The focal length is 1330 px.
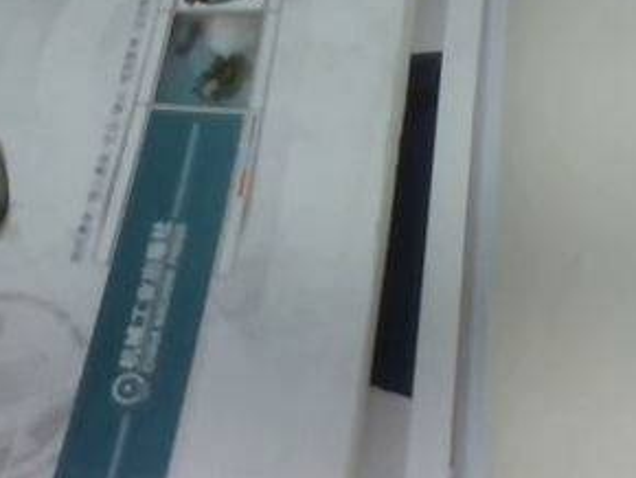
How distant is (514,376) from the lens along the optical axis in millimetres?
327

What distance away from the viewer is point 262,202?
10.50 inches

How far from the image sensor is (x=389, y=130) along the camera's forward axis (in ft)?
0.90

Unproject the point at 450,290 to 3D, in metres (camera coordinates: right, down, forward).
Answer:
(0.027, 0.010, 0.275)

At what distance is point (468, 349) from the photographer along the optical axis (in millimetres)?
278

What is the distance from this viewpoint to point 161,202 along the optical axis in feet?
0.88

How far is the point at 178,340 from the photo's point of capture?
252mm

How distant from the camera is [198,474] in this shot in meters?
0.24

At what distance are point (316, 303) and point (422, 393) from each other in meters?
0.03

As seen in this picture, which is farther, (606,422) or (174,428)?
(606,422)

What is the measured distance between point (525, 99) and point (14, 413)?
0.589 feet

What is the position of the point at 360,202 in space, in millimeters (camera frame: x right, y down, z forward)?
(9, -7, 265)

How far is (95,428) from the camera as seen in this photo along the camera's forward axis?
24.4cm

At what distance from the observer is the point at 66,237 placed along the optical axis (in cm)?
26.6

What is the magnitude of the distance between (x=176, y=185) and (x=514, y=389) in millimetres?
105

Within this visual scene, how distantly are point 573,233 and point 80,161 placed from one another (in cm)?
13.5

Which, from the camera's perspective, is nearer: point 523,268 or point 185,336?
point 185,336

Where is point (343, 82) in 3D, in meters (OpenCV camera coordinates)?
(0.005, -0.033, 0.279)

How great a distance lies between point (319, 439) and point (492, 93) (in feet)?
0.37

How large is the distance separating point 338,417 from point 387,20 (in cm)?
9.1
